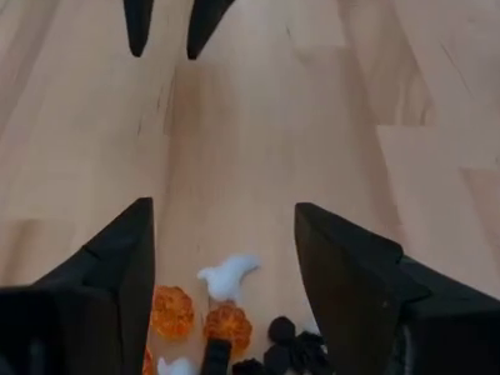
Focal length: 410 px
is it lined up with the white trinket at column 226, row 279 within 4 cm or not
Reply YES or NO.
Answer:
NO
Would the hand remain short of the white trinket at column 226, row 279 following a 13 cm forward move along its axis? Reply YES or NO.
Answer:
NO
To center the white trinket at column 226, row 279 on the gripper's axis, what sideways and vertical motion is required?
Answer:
0.2 cm to the left; 7.3 cm down
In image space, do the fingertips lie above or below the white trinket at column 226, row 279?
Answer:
above
